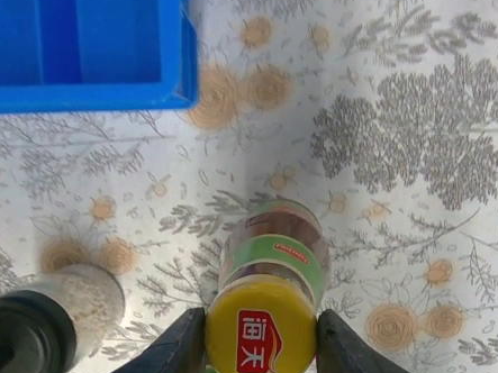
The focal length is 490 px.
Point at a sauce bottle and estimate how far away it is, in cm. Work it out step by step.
Pixel: (274, 270)
Endpoints: (219, 286), (318, 305)
Size in pixels = sqrt((318 - 219)**2 + (305 - 286)**2) = 101 px
True size ~ 3.0 cm
Depth = focal length * true size / size in pixels = 490 * 3.0 / 101 = 14.6 cm
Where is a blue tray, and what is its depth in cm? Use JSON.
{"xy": [85, 27], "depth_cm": 34.6}
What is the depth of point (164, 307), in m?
0.386
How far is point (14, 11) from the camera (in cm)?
34.7
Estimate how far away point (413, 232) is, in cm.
36.4
